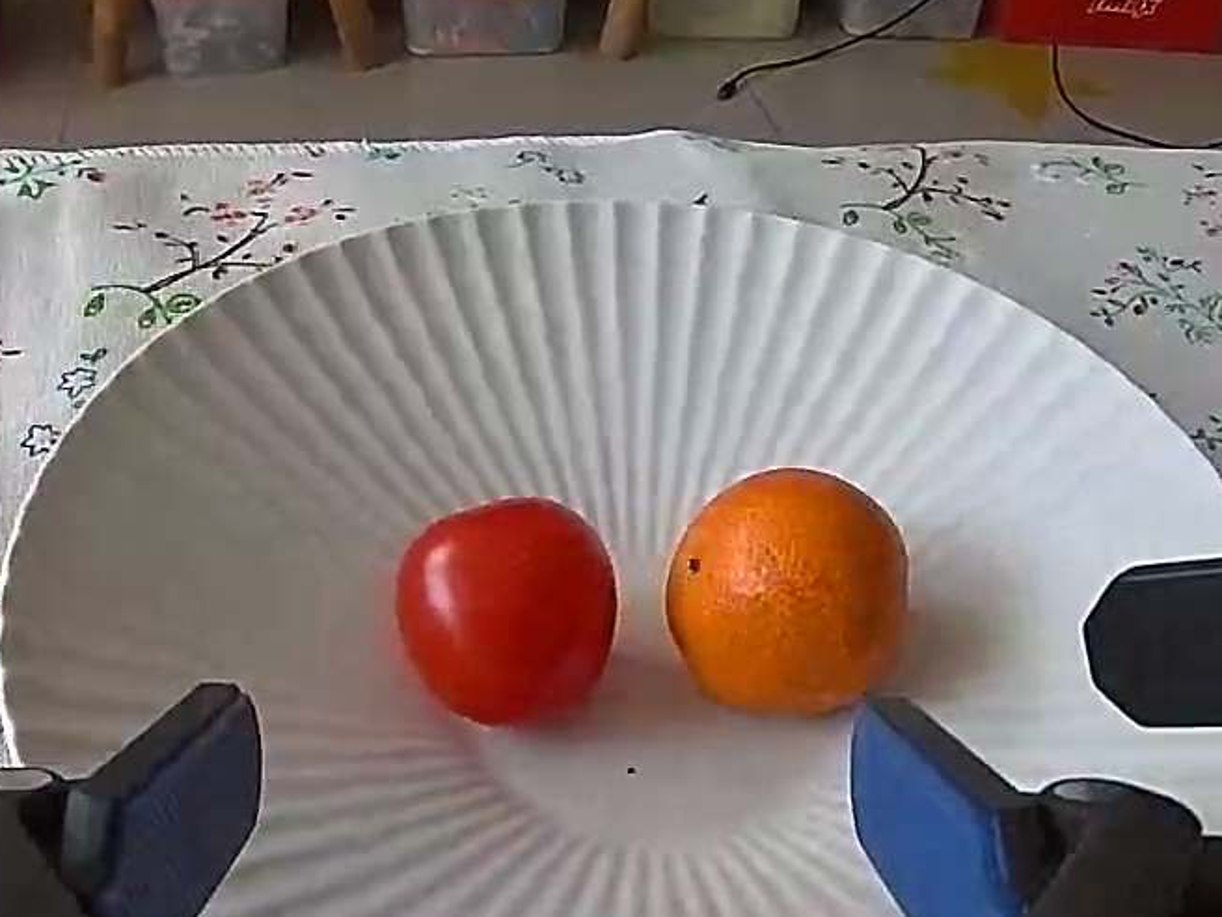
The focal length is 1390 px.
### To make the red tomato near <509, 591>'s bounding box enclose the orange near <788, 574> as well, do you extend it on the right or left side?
right

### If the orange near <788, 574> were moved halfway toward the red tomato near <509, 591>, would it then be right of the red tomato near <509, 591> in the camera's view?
yes

